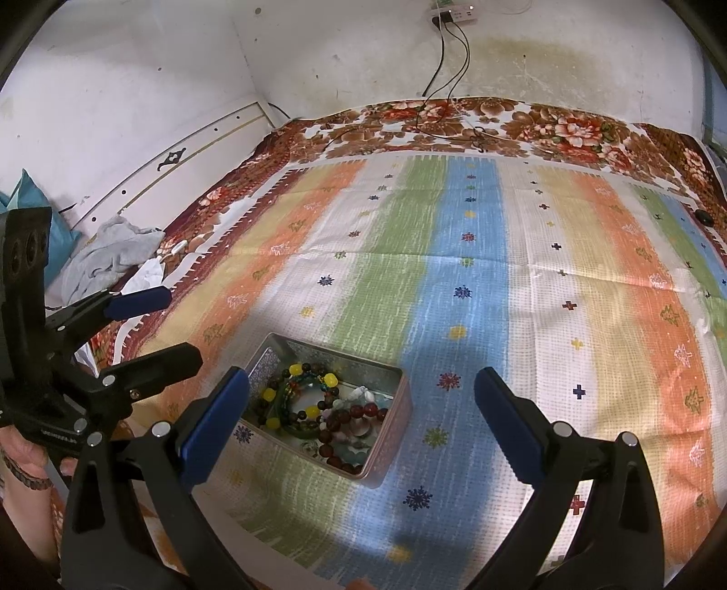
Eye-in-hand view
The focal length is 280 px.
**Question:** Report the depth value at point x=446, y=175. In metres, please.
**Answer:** 0.553 metres.

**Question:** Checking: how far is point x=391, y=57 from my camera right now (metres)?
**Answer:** 0.807 metres.

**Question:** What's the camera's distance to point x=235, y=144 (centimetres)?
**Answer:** 100.1 centimetres.

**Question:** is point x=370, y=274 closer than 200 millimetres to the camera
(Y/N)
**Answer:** N.

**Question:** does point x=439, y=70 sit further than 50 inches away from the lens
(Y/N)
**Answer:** N.

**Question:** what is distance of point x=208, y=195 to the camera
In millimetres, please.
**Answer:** 817 millimetres.

